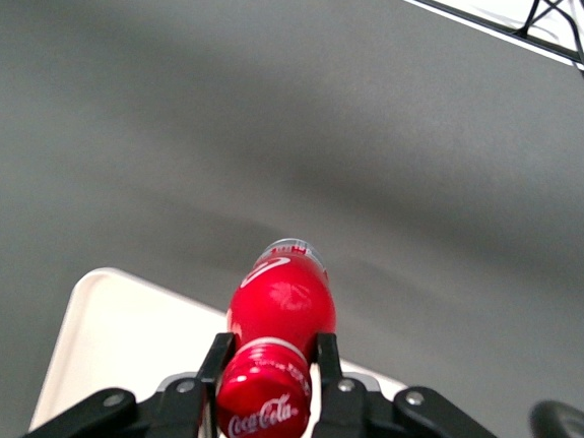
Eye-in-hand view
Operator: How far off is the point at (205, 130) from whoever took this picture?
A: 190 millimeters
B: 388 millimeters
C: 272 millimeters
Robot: B
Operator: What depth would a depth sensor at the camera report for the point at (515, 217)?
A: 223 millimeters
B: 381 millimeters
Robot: B
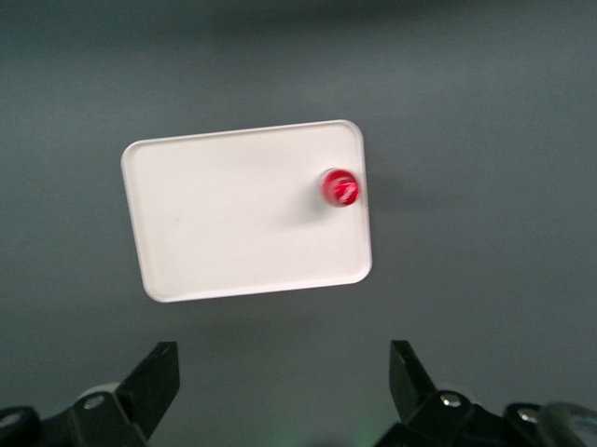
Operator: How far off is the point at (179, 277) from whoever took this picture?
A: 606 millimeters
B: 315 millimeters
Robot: A
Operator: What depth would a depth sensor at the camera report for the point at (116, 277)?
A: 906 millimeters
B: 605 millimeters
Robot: B
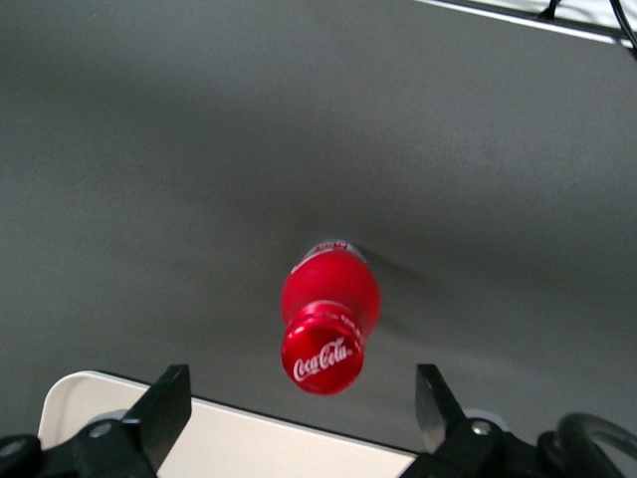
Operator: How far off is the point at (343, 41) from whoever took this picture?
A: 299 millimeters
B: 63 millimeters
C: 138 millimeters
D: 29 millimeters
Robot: A
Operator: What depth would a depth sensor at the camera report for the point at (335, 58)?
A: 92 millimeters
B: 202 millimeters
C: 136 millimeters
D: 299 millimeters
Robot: D
